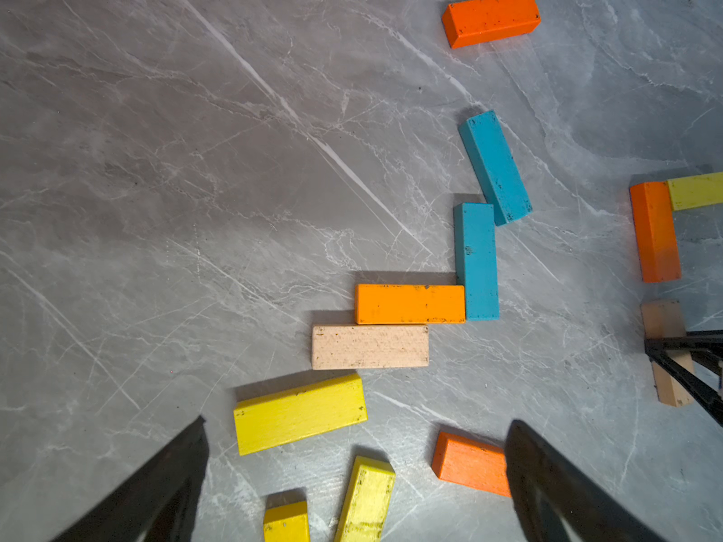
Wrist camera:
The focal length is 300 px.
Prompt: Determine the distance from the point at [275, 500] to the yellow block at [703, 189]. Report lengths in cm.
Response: ~46.6 cm

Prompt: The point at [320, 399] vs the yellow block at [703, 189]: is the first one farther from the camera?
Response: Nope

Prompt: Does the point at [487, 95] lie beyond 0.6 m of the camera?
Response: Nope

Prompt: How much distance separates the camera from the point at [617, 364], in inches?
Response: ~11.1 in

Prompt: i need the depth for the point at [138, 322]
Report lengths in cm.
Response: ~20.6 cm

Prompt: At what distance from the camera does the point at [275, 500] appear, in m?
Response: ~0.216 m

